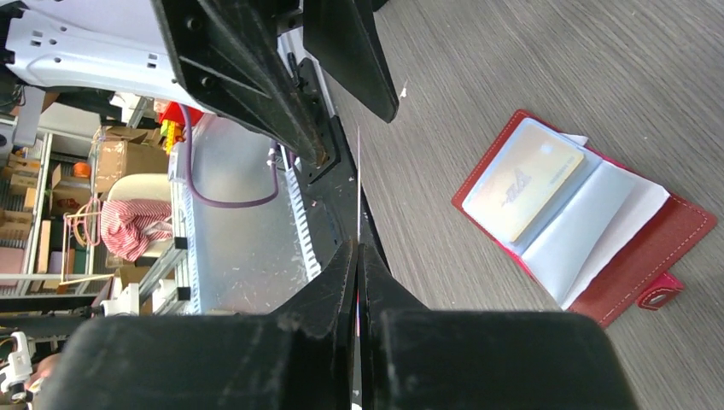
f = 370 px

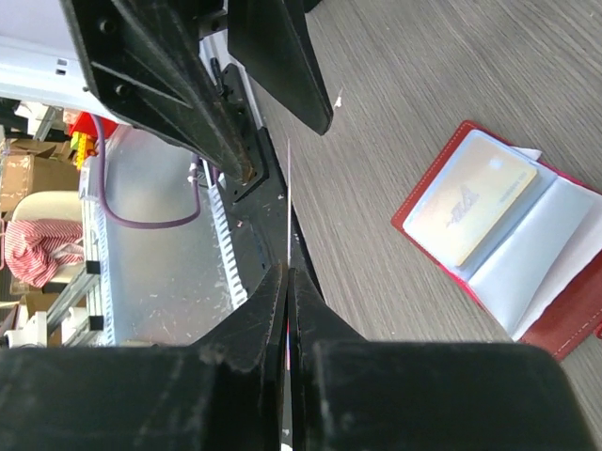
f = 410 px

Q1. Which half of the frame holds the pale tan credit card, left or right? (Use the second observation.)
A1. Right.

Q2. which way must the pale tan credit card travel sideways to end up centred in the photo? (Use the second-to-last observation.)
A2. Left.

